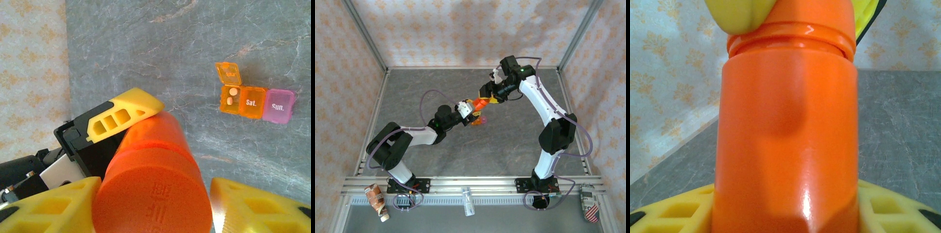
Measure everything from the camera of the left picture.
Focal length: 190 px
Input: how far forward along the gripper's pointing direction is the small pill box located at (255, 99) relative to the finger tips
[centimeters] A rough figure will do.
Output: The small pill box located at (255, 99): 16 cm.
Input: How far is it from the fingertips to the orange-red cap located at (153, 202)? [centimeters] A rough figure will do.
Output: About 2 cm.
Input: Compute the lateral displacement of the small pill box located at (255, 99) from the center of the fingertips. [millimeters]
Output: Approximately 124 mm right.
